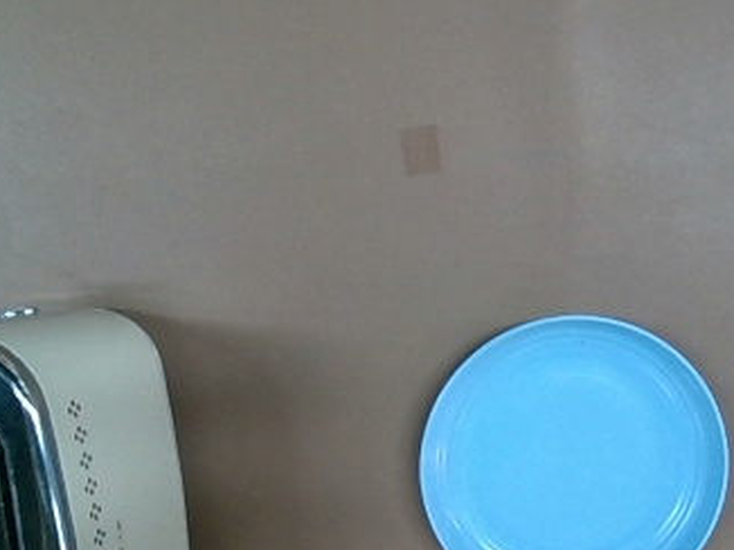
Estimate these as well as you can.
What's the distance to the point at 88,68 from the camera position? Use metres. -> 0.59
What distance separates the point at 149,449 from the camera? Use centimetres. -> 52
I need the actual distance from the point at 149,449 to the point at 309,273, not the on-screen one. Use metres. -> 0.15
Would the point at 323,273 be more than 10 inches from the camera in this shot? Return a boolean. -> True
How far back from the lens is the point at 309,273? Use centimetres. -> 58
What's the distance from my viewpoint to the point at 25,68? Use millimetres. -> 590
